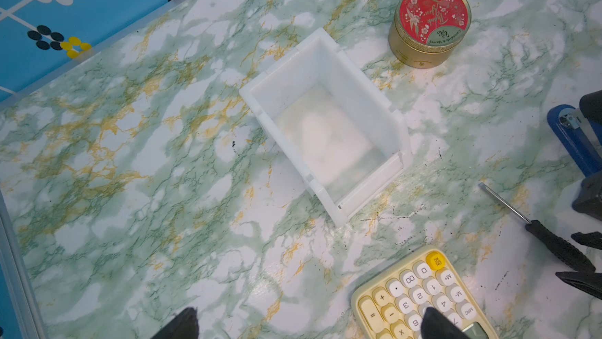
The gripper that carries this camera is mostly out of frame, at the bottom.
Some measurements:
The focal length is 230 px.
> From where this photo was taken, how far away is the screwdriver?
27.0 cm.
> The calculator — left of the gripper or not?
Nope.
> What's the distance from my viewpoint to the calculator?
27.0 cm.
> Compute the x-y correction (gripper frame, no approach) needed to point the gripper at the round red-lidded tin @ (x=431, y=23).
Right: 17.3 cm; up: 13.5 cm.
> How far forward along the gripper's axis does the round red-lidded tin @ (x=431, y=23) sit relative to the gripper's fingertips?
30.6 cm.
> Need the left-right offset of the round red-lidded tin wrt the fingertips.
Right: 17.3 cm.
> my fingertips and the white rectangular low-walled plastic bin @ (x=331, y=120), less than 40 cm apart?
Yep.
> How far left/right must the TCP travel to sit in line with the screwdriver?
Right: 30.0 cm.
